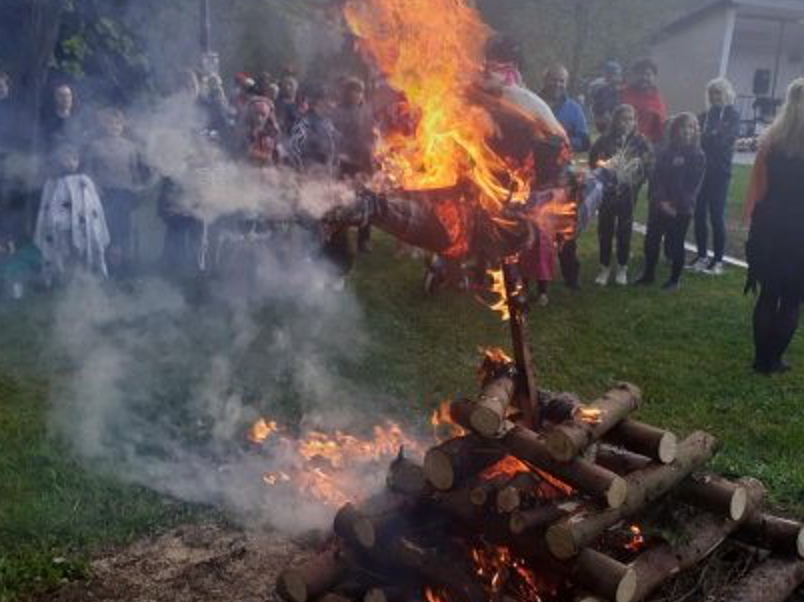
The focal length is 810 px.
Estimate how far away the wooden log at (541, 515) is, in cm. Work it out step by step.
Opposite edges: (508, 526), (583, 504)
Real size ~ 34.3 cm
Size in the image = sqrt((583 - 508)**2 + (526 - 504)**2) = 78 px
Distance from the camera = focal length * real size / size in the image = 810 * 34.3 / 78 = 356.2 cm
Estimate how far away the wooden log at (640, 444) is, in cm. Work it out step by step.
Opposite edges: (612, 428), (676, 454)
Real size ~ 33.5 cm
Size in the image = sqrt((676 - 612)**2 + (454 - 428)**2) = 69 px
Distance from the camera = focal length * real size / size in the image = 810 * 33.5 / 69 = 393.3 cm
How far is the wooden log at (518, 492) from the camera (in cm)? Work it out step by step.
Opposite edges: (496, 508), (535, 477)
Real size ~ 21.8 cm
Size in the image = sqrt((535 - 496)**2 + (508 - 477)**2) = 50 px
Distance from the camera = focal length * real size / size in the image = 810 * 21.8 / 50 = 353.2 cm
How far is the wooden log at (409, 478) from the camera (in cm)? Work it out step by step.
Opposite edges: (387, 485), (430, 485)
Real size ~ 21.1 cm
Size in the image = 430 - 387 = 43 px
Distance from the camera = focal length * real size / size in the image = 810 * 21.1 / 43 = 397.5 cm
